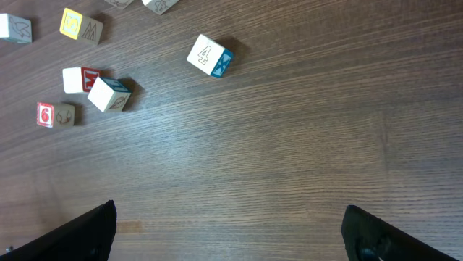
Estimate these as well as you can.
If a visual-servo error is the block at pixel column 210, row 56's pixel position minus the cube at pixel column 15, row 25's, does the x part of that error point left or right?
right
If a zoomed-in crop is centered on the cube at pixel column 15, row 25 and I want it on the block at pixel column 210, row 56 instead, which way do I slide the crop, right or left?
right
